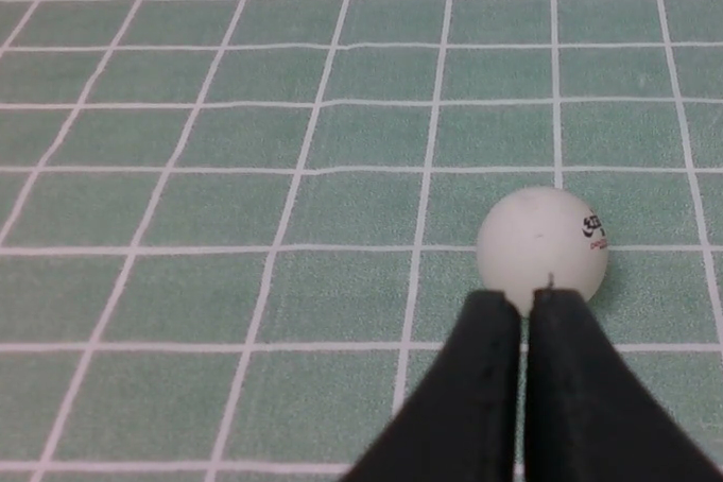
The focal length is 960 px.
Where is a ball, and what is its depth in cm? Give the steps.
Location: (543, 233)
Edge pixels: (478, 264), (604, 231)
Size in the image = √((604 - 478)² + (264 - 231)²) = 130 px
Real size ≈ 3.8 cm
Depth = focal length × real size / size in the image = 960 × 3.8 / 130 = 28.1 cm
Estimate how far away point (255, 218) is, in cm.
31.8
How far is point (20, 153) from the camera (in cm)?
34.6
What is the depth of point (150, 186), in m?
0.33
